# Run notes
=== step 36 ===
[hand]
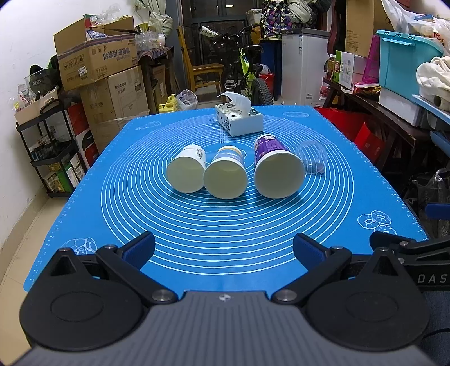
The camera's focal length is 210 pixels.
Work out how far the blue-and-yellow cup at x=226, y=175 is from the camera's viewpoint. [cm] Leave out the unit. 31.8
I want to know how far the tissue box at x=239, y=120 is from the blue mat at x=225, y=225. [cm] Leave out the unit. 29.2
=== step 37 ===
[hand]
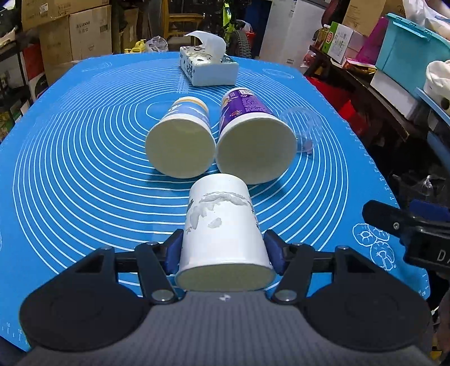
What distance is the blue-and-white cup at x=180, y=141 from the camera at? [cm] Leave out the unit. 18.9
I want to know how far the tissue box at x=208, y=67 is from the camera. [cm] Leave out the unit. 34.1
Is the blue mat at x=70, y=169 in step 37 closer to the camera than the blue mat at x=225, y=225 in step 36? Yes.
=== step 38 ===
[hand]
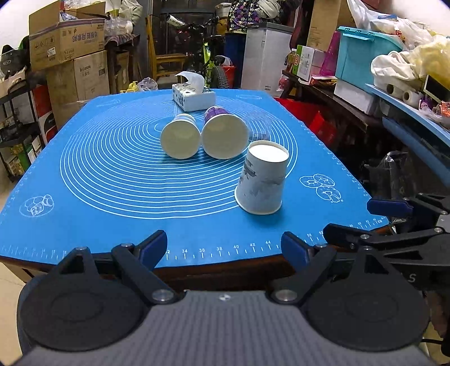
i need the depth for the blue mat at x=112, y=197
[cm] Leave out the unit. 27.4
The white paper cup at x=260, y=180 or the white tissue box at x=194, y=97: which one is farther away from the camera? white tissue box
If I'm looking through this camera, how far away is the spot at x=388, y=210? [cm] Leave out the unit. 17.6
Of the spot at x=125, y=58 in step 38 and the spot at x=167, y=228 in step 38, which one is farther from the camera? spot at x=125, y=58 in step 38
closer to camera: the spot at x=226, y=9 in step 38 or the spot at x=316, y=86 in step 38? spot at x=316, y=86 in step 38
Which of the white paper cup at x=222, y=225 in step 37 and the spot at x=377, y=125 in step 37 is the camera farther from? spot at x=377, y=125 in step 37
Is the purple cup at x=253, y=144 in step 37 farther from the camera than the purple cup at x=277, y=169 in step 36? No.
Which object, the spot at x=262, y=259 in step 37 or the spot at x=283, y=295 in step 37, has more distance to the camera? spot at x=262, y=259 in step 37
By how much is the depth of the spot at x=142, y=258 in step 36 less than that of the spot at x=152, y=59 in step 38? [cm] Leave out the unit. 168.5
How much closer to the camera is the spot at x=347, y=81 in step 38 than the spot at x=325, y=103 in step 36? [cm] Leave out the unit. 50.0
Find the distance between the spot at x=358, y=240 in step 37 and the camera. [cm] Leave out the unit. 20.1
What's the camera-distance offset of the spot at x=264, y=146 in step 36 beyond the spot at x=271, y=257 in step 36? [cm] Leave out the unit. 8.9
